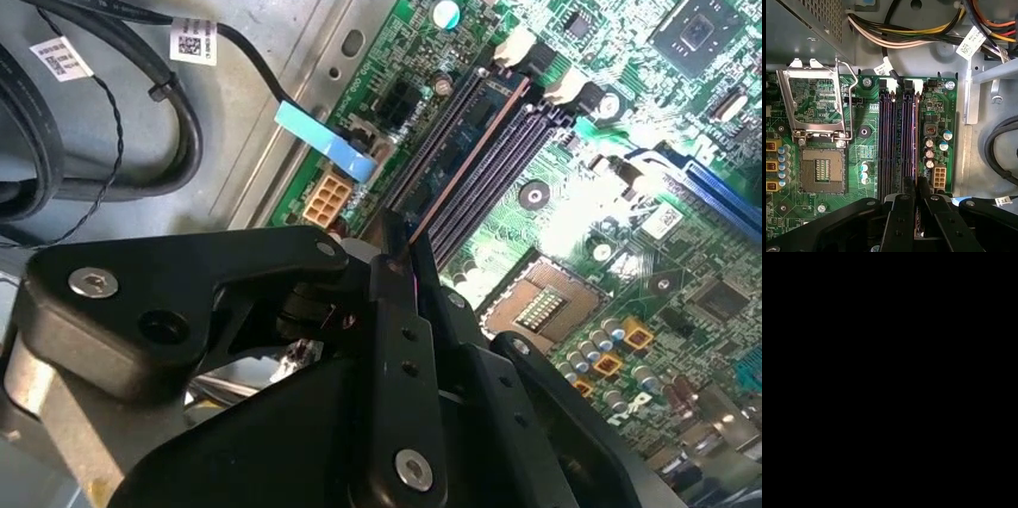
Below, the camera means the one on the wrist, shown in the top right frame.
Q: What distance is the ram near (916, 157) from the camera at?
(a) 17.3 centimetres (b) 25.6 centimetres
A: a
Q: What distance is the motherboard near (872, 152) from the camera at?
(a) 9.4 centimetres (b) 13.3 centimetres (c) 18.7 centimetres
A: c
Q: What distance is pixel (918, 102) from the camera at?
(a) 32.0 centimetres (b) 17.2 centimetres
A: b
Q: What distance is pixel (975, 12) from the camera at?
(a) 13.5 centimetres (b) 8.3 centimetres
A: a
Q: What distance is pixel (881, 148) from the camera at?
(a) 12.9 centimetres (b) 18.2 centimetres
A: b
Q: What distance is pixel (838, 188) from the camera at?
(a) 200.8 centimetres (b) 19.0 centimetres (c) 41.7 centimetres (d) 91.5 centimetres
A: b
